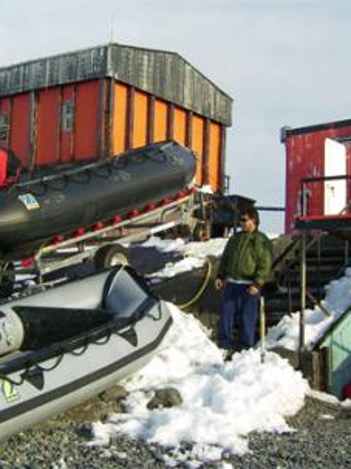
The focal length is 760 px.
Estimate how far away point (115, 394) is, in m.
6.07
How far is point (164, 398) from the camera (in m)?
5.84
